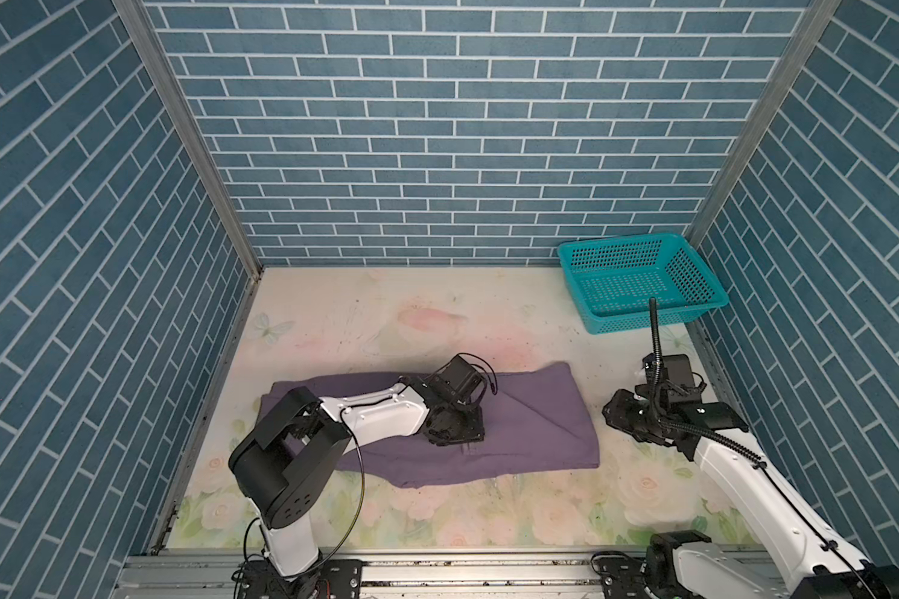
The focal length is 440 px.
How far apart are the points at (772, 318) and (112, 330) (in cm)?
123.7
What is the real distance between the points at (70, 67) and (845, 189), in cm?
123.9
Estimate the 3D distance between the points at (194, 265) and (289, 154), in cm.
32.5
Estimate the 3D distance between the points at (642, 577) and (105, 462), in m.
0.910
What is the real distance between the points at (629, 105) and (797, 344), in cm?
57.5
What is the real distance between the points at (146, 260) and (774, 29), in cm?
123.7
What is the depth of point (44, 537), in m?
0.614
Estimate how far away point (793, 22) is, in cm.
81.1
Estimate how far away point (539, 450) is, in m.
0.889
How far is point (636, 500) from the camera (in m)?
0.849
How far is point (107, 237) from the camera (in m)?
0.729
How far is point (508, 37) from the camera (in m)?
0.819
